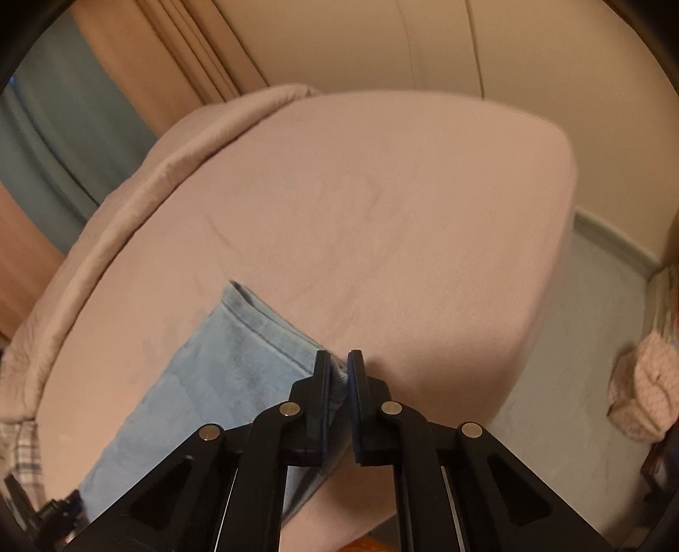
[INFO] far object the spot at pixel (458, 298) vs the spot at pixel (520, 371): The spot at pixel (458, 298)
[INFO] distance from camera to the spot at pixel (337, 481): 115 millimeters
[INFO] distance from camera to the spot at pixel (475, 327): 140 millimeters
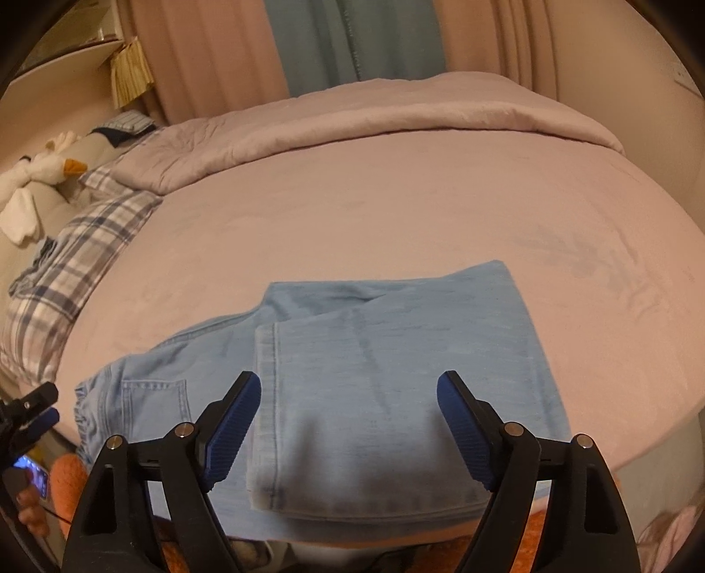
[INFO] far object the spot at pixel (175, 362) vs the spot at pixel (439, 101): The spot at pixel (439, 101)
[INFO] distance from camera to the spot at pixel (351, 129): 570 millimeters
[INFO] distance from camera to the spot at pixel (428, 493): 132 millimeters
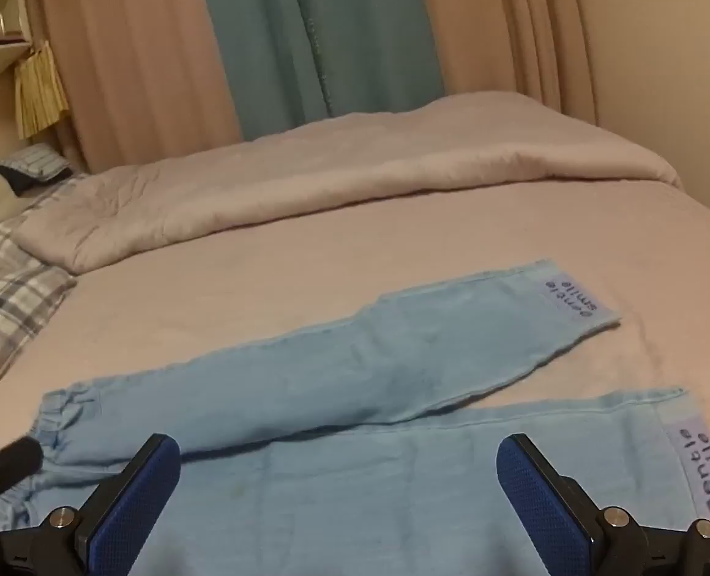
[INFO] far object the spot at pixel (374, 35) vs the spot at pixel (193, 198): The spot at pixel (374, 35)
[INFO] distance from camera to the spot at pixel (604, 184): 630 millimeters
[INFO] distance from camera to the spot at pixel (559, 444): 232 millimeters
